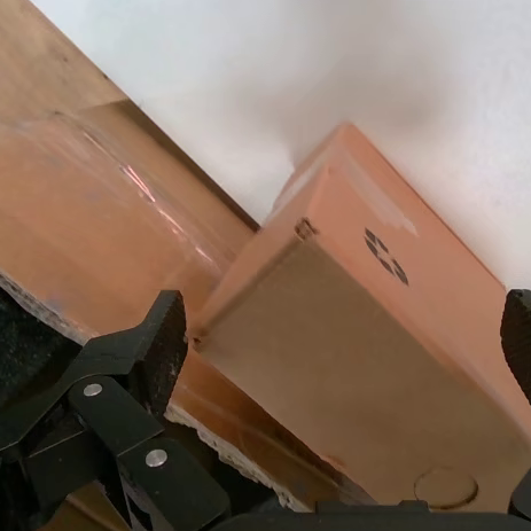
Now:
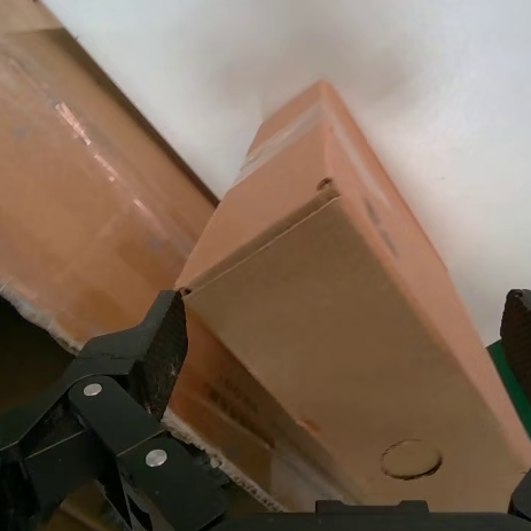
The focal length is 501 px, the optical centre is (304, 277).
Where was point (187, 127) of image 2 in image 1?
[239, 177]
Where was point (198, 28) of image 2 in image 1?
[243, 86]
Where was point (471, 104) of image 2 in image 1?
[512, 126]
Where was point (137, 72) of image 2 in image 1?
[190, 132]
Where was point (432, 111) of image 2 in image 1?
[473, 137]
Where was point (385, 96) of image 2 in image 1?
[424, 128]
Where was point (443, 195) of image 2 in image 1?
[494, 218]
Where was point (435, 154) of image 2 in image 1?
[481, 178]
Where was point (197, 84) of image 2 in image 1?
[245, 137]
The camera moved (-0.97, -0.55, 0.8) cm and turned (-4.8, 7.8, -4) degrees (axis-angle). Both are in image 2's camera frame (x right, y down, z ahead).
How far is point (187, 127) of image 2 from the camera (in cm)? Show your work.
Match in image 1: (239, 177)
Lens distortion: small
With the camera's turn undone = (239, 177) rotated by (4.8, -7.8, 4) degrees = (175, 122)
Shift in x = 175 − 187 = -12 px
Pixels from centre = 175 − 304 = -129 px
Depth = (focal length × move right − pixels from centre × move ahead) / shift = (501 × (-0.97) − (-129) × 0.8) / (-12) = (-485.97 − (-103.2)) / (-12) = -382.77 / (-12) = 31.9 cm
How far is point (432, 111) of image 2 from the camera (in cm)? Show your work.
Match in image 1: (473, 137)
Lens distortion: small
With the camera's turn undone = (473, 137) rotated by (4.8, -7.8, 4) degrees = (414, 107)
Shift in x = 414 − 432 = -18 px
Pixels from centre = 414 − 304 = 110 px
Depth = (focal length × move right − pixels from centre × move ahead) / shift = (501 × (-0.97) − 110 × 0.8) / (-18) = (-485.97 − 88) / (-18) = -573.97 / (-18) = 31.9 cm
